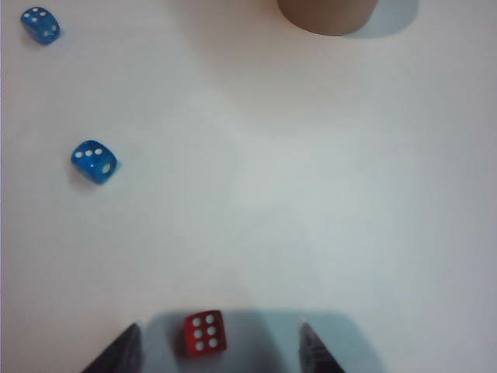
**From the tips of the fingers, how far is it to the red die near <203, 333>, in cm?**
1.4cm

